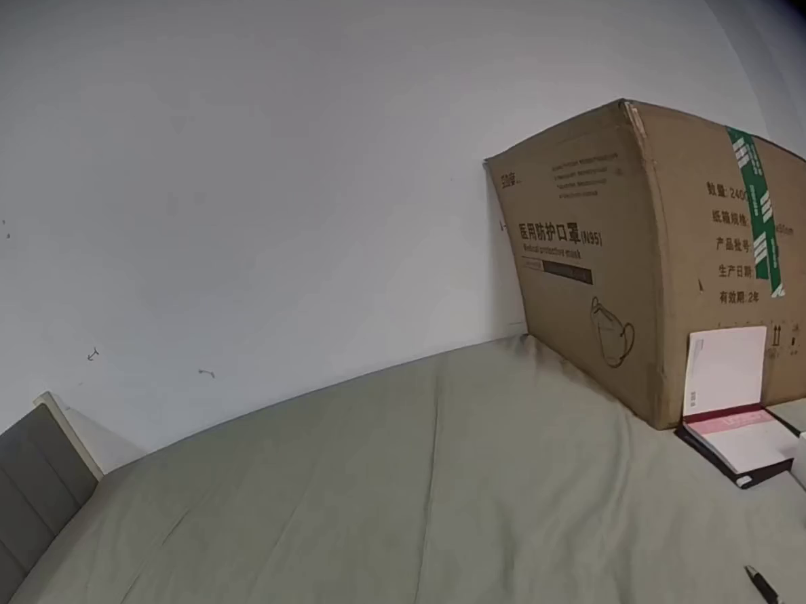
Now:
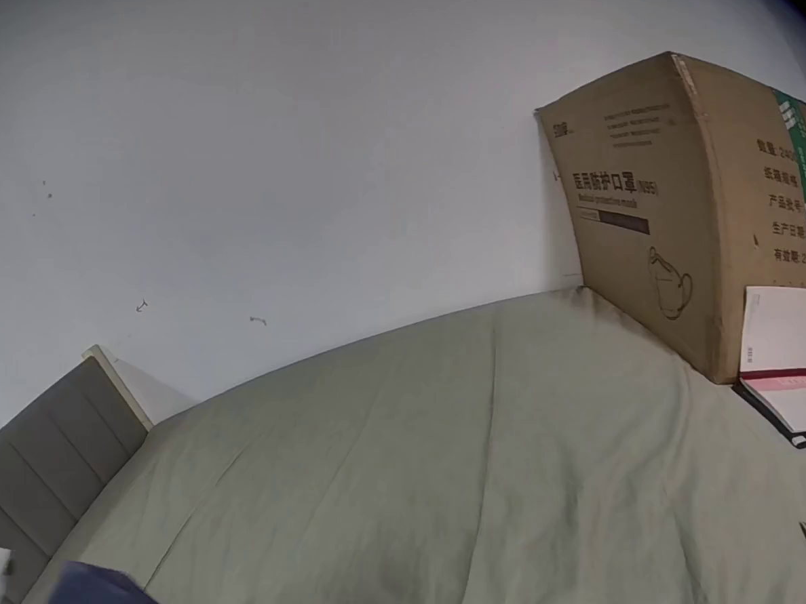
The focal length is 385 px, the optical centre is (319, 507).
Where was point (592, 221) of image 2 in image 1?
[537, 271]
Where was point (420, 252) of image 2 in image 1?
[366, 305]
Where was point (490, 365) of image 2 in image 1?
[432, 421]
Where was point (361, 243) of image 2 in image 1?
[309, 296]
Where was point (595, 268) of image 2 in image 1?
[539, 315]
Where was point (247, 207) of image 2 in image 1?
[198, 258]
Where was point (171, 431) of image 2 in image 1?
[121, 483]
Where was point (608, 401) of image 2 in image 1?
[548, 456]
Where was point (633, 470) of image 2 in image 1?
[571, 528]
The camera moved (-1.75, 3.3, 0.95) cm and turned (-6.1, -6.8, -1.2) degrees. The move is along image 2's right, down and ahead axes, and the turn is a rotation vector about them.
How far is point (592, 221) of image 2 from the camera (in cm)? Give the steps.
Same point in image 1: (537, 271)
Lens distortion: too large to triangulate
Estimated depth ≈ 56.3 cm
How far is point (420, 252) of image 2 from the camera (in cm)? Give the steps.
Same point in image 1: (366, 305)
Lens distortion: too large to triangulate
Estimated depth ≈ 83.7 cm
